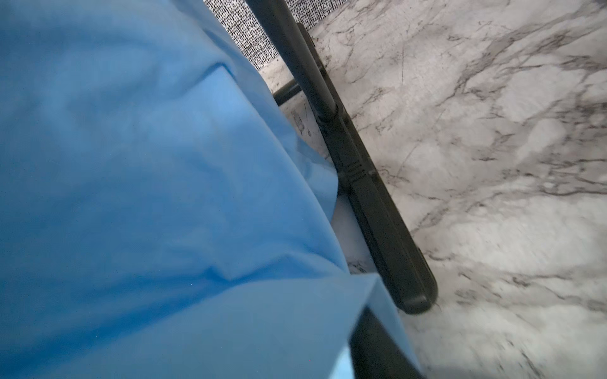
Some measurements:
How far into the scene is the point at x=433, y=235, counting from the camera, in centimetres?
19.4

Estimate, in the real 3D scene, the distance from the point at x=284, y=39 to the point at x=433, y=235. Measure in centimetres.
20.0

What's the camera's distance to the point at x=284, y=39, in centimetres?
15.4

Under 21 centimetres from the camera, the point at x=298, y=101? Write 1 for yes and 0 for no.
0

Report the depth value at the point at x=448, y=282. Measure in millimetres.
179

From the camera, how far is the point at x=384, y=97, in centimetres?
25.7

